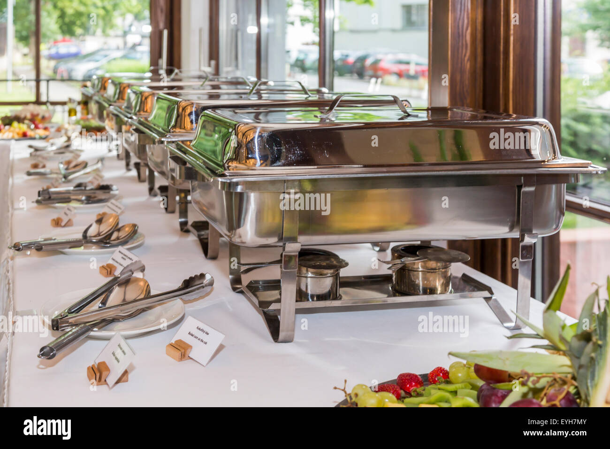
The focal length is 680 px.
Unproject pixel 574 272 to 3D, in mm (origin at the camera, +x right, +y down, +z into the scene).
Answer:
(684, 122, 1729)

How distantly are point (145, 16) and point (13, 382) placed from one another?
570 cm

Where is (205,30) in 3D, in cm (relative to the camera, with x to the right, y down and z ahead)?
(-79, -153, 538)

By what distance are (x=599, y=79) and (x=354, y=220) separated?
804 mm

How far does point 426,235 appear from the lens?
117cm

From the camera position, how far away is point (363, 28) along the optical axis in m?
2.90

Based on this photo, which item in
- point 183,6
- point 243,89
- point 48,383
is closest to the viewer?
point 48,383

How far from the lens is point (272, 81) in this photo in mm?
2100

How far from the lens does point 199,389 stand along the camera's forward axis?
0.97 meters

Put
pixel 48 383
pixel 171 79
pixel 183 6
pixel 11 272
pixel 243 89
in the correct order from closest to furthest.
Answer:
pixel 48 383
pixel 11 272
pixel 243 89
pixel 171 79
pixel 183 6

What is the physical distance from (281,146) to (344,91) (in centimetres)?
157

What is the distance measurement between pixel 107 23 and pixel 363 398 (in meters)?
6.06

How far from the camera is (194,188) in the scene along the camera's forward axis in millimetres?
1390

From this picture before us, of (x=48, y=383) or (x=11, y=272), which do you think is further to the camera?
(x=11, y=272)

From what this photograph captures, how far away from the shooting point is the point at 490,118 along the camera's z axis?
4.25 ft

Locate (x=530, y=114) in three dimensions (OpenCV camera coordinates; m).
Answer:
(0.56, -0.27, 1.69)

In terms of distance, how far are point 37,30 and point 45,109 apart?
1.91 m

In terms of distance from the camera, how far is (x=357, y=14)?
2.95 m

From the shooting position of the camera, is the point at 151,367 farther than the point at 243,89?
No

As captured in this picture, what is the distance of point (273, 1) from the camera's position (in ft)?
12.9

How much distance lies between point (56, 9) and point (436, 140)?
5914 mm

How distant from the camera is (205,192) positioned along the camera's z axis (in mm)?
1300

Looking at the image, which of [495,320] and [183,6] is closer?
[495,320]
